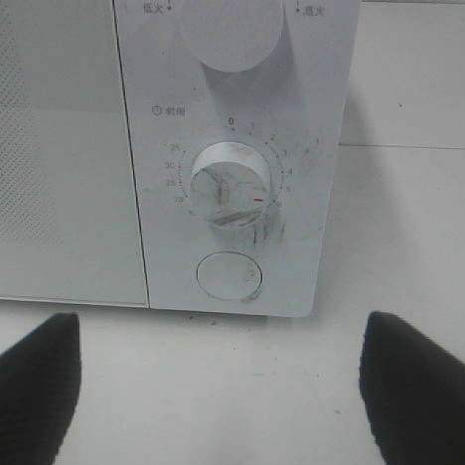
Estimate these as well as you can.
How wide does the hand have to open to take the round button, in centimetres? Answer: 3.6 centimeters
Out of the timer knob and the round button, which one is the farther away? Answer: the round button
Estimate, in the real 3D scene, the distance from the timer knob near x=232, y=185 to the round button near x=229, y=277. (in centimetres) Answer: 7.2 centimeters
